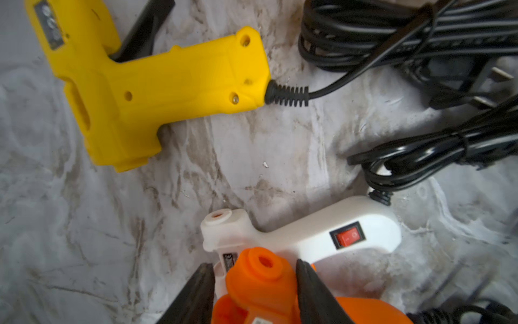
The yellow glue gun at [128, 92] lies at roughly 3.8 in from the camera.
Relative to where the jaws point in the wrist view, the yellow glue gun at [128, 92] is 3.1 in up.
From the hand's current position, the yellow glue gun at [128, 92] is to the left.
